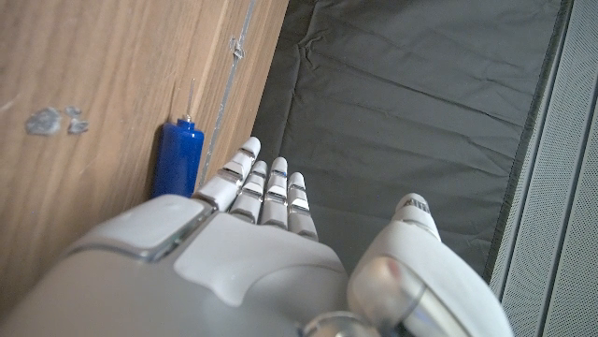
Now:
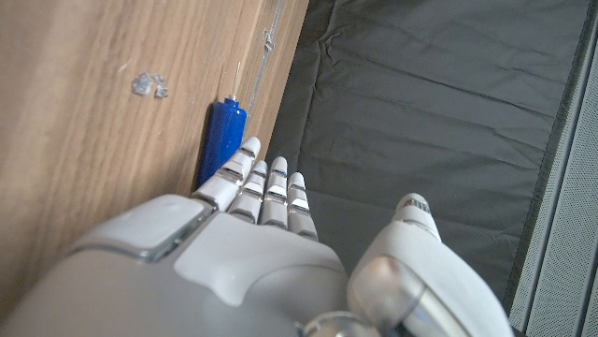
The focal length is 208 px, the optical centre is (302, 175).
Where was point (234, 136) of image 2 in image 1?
[190, 162]
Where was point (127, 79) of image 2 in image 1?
[17, 119]
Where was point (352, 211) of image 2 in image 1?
[332, 218]
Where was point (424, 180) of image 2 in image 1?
[403, 187]
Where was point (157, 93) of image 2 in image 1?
[72, 128]
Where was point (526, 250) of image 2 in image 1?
[496, 253]
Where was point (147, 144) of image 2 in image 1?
[62, 188]
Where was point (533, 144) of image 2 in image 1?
[504, 152]
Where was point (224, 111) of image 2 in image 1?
[177, 135]
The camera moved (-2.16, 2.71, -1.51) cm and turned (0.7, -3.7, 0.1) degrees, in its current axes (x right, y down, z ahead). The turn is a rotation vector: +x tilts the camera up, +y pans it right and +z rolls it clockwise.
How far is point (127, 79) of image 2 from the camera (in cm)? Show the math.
Match in image 1: (17, 119)
Lens distortion: small, but non-square pixels can throw off triangulation
Depth ~ 11.0 cm
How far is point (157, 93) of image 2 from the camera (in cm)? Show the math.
Match in image 1: (72, 128)
Lens distortion: small
With the camera's turn undone = (72, 128) rotated by (-0.7, 3.7, -0.1) degrees = (100, 134)
Parallax in x = 100 - 157 = -57 px
Pixels from centre = 100 - 302 = -202 px
Depth = (focal length * move right - pixels from centre * move ahead) / parallax = (208 * (-2.16) - (-202) * (-1.51)) / (-57) = (-449.28 - 305.02) / (-57) = -754.3 / (-57) = 13.2 cm
